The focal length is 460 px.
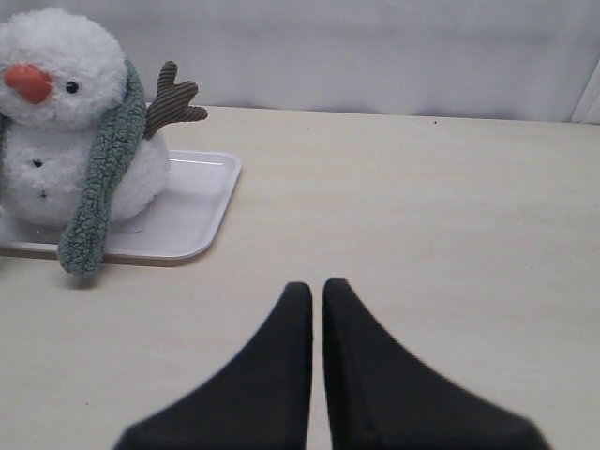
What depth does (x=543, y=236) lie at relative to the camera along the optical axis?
459mm

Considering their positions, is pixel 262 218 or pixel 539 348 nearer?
pixel 539 348

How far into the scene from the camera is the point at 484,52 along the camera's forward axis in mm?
650

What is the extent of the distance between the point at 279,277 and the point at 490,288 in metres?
0.18

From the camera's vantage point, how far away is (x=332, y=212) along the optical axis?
48.1cm

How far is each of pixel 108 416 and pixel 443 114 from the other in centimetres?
59.8

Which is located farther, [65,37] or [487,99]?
[487,99]

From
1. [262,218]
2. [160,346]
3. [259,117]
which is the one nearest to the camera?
[160,346]

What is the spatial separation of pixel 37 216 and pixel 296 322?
387mm

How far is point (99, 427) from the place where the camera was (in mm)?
286

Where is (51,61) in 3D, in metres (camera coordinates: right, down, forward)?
(-0.186, -0.109, 0.350)

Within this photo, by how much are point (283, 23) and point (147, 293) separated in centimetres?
42.9

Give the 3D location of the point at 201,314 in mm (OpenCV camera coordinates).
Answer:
(-77, 84, 361)

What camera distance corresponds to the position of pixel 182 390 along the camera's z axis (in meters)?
0.31

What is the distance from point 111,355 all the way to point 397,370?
1.001 ft

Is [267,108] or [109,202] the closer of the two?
[109,202]

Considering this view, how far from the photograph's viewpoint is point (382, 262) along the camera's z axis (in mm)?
418

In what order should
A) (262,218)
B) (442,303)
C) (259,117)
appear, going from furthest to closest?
(259,117) > (262,218) > (442,303)

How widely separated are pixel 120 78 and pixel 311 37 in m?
0.34

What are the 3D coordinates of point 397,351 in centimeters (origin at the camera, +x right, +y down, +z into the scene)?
(1.7, 2.5, 8.1)

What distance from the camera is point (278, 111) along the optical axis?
696 millimetres

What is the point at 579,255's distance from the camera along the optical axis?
437 mm

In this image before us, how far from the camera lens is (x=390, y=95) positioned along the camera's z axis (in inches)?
27.14
